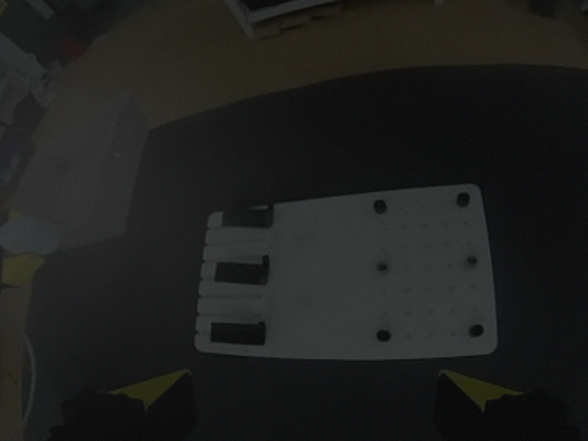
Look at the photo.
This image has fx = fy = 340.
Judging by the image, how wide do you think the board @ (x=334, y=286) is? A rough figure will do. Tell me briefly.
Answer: Just about 158 millimetres.
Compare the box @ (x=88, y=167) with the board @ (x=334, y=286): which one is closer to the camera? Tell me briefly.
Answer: The nearer one is the board.
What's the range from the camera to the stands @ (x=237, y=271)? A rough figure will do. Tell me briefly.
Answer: The camera is 318 millimetres from the stands @ (x=237, y=271).
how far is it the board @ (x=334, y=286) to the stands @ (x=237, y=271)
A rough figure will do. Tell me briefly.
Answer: ~96 millimetres
